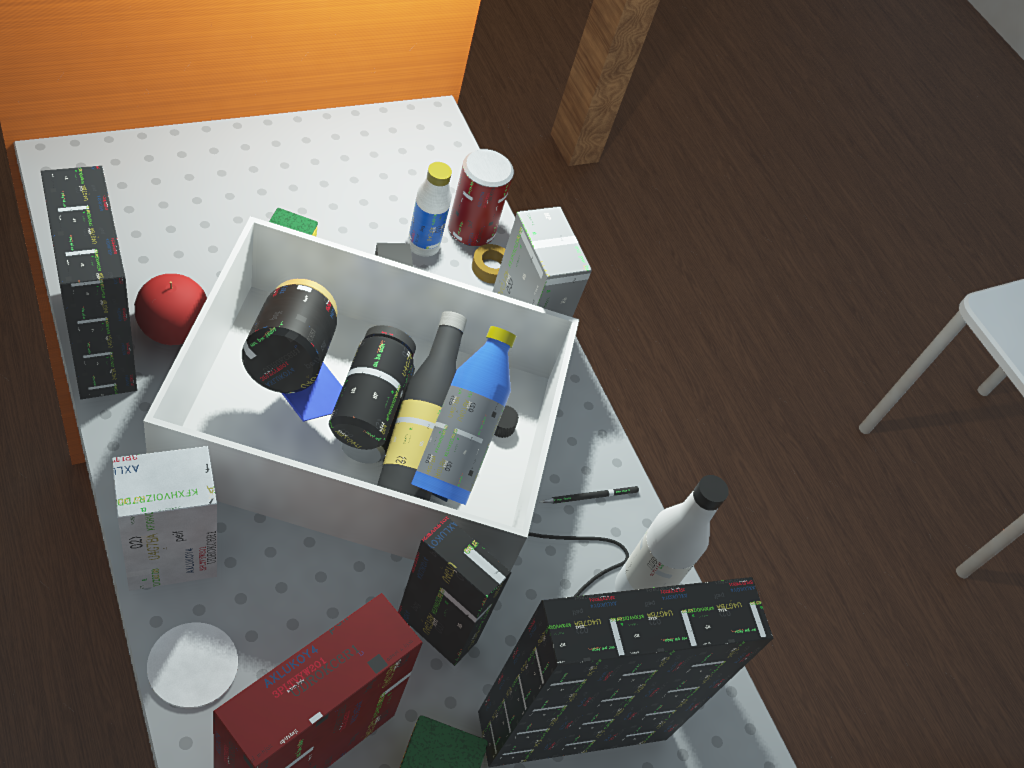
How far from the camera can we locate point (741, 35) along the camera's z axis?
3330mm

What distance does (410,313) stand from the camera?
1338 mm

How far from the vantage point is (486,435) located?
1.150 meters

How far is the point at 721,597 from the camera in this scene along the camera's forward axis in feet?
3.069

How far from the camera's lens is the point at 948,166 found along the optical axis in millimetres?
3178

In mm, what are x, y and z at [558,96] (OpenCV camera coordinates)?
(126, -780, 2982)

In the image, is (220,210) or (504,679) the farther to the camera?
(220,210)

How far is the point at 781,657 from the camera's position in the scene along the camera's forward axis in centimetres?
215.3

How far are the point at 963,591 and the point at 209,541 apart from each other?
1803 millimetres

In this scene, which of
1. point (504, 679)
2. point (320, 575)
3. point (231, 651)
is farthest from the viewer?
point (320, 575)

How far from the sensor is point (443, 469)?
1.133m

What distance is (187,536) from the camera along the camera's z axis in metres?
1.053

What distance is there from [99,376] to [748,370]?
1690 mm

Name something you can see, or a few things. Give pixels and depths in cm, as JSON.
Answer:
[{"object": "jar", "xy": [373, 388], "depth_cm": 117.2}, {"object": "coaster", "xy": [192, 665], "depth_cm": 108.1}]

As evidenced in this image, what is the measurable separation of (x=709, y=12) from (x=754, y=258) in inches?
39.52

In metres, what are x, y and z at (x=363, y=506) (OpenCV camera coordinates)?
(-0.153, 0.126, 1.133)

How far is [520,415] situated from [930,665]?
1319mm

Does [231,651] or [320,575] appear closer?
[231,651]
